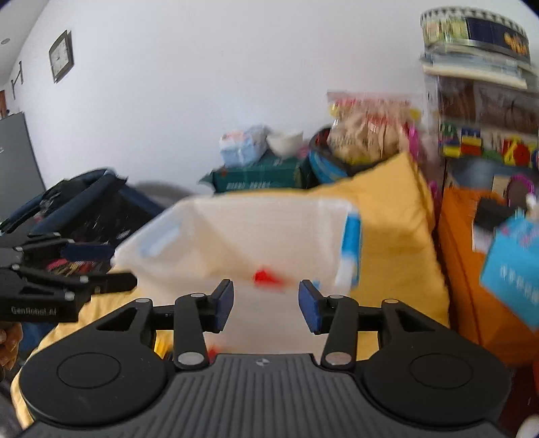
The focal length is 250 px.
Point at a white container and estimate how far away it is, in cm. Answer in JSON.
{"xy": [285, 145], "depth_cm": 64.7}
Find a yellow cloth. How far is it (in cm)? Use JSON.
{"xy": [390, 195], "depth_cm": 43.7}
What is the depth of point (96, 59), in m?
0.800
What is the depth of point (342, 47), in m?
0.549
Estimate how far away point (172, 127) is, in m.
0.886
